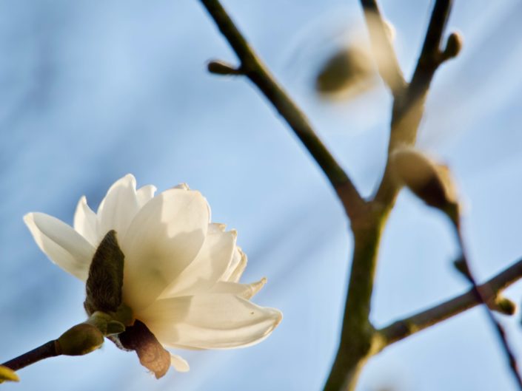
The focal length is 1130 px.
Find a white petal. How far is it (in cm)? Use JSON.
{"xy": [209, 321], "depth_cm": 37.2}
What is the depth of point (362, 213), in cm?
32.9
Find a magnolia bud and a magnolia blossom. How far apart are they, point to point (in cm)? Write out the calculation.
Magnolia bud: at (426, 179), depth: about 31.1 cm
Magnolia blossom: at (166, 265), depth: about 37.8 cm
Gap in the image plane: about 8.2 cm
Depth gap = 37.8 - 31.1 = 6.7 cm
Total distance = sqrt(gap in the image plane^2 + depth gap^2) = sqrt(8.2^2 + 6.7^2) = 10.6 cm
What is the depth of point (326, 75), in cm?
44.3
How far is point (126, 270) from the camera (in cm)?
38.2
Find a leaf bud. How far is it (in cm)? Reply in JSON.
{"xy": [79, 340], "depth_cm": 34.2}
